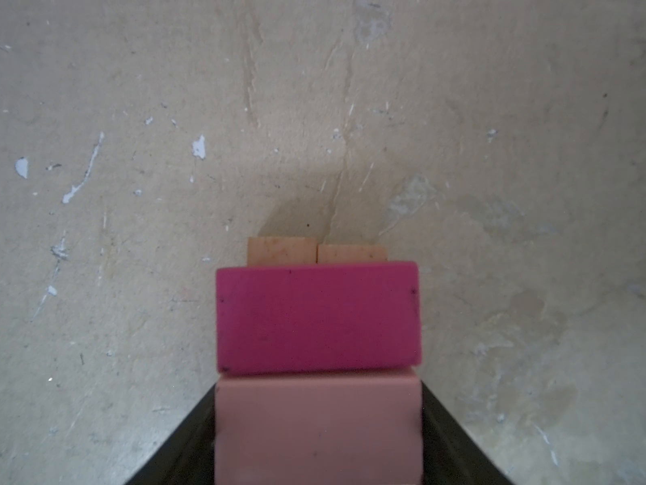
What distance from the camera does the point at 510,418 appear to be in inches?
4.39

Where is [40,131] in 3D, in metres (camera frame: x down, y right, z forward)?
(-0.042, -0.115, 0.107)

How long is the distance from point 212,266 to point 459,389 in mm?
109

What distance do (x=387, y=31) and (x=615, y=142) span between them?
0.105 meters

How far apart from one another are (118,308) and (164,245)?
0.029 meters

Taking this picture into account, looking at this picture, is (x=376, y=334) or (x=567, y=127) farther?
(x=567, y=127)

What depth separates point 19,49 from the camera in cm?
10.8

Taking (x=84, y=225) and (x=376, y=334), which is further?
(x=84, y=225)

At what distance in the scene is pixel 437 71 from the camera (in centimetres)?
11.4

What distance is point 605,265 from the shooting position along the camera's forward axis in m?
0.115

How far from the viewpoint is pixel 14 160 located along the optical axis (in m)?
0.107

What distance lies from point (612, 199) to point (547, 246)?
0.110 feet

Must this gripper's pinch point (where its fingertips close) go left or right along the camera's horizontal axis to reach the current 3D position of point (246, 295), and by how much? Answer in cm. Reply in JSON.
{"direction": "left", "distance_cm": 1.9}

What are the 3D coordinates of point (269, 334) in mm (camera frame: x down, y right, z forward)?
(25, -16, 79)

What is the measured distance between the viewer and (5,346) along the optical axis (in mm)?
105

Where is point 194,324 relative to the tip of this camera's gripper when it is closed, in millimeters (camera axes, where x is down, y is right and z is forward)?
(-19, -48, 13)

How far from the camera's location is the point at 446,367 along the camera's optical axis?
0.364 feet

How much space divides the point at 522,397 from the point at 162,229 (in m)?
0.158

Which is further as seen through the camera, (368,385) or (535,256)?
(535,256)

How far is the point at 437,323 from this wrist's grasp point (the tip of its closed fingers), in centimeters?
5.5

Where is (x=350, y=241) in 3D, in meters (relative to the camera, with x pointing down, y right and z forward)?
(0.000, 0.011, 0.111)

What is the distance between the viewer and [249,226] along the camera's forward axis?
109mm

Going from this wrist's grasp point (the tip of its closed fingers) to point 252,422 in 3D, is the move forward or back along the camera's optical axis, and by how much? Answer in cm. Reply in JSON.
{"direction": "back", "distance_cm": 1.8}

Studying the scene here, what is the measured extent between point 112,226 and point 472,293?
148 millimetres

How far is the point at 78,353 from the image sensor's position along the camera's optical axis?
106mm
